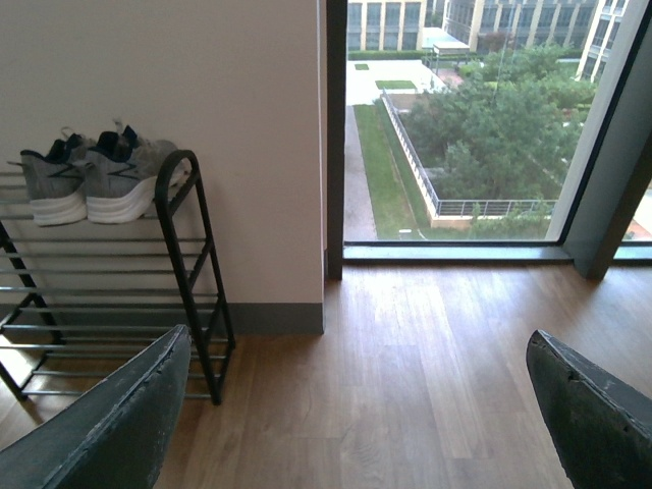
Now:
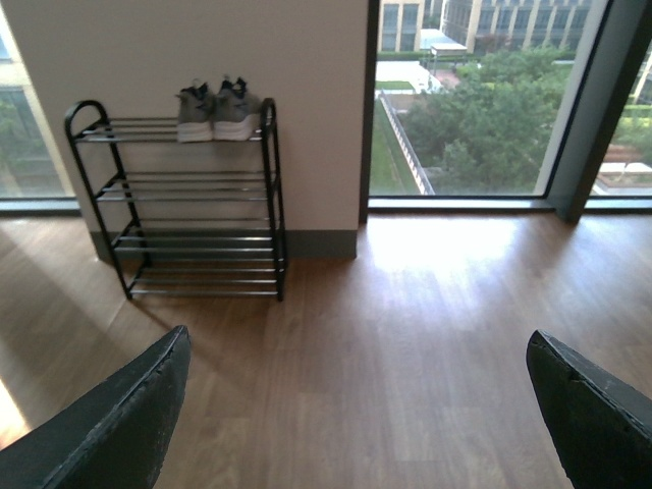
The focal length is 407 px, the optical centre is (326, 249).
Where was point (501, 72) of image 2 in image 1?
[504, 71]
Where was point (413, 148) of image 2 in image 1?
[414, 148]
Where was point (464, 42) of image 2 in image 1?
[466, 40]
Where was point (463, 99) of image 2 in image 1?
[465, 99]
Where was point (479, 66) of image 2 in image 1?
[482, 65]
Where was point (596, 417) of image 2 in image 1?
on the gripper
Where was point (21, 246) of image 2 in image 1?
hidden
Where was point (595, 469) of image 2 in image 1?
on the gripper
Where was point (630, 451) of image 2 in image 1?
on the gripper
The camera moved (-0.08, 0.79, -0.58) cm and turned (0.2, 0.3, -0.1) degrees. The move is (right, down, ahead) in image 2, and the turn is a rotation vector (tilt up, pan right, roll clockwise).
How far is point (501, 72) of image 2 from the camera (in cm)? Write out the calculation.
Same point in image 1: (504, 71)
Lens distortion: small
Corrected for the turn = (504, 71) rotated by (-0.2, -0.3, 0.1) degrees = (502, 73)
Disparity in x = 502 - 501 = 1 px, too small to triangulate
Estimated depth ~ 139.2 cm
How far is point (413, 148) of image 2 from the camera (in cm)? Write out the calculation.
Same point in image 1: (414, 148)
Lens distortion: small
Corrected for the turn = (414, 148) rotated by (-0.2, -0.3, 0.1) degrees = (412, 150)
Disparity in y = 150 - 148 = 2 px, too small to triangulate
Estimated depth ~ 152.5 cm
